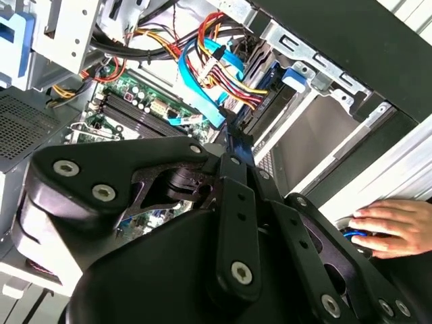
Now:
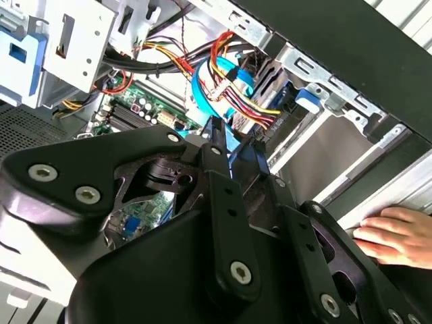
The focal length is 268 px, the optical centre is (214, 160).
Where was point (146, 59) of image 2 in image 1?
[137, 46]
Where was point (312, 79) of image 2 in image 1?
[297, 56]
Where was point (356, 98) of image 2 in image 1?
[341, 75]
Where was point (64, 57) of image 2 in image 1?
[52, 37]
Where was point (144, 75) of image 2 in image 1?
[137, 64]
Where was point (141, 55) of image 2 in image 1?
[133, 41]
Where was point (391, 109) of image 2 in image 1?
[375, 87]
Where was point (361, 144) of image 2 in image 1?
[348, 123]
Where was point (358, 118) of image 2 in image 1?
[344, 97]
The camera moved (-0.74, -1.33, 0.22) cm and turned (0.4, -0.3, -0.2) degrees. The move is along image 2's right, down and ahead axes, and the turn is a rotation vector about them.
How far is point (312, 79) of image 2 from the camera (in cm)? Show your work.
In image 1: (297, 56)
Lens distortion: small
With the camera's turn undone = (297, 56) rotated by (-0.4, 0.3, 0.2) degrees = (299, 58)
Parallax in y = 58 - 79 = -21 px
Pixels from centre = 58 - 160 = -102 px
Depth = (focal length × move down - pixels from centre × move ahead) / parallax = (268 × (-1.33) - (-102) × 0.22) / (-21) = (-356.44 - (-22.44)) / (-21) = -334 / (-21) = 15.9 cm
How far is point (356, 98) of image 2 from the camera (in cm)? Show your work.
In image 1: (341, 75)
Lens distortion: small
With the camera's turn undone = (341, 75) rotated by (-0.4, 0.3, 0.2) degrees = (343, 77)
Parallax in y = 77 - 98 = -21 px
Pixels from centre = 77 - 160 = -83 px
Depth = (focal length × move down - pixels from centre × move ahead) / parallax = (268 × (-1.33) - (-83) × 0.22) / (-21) = (-356.44 - (-18.26)) / (-21) = -338.18 / (-21) = 16.1 cm
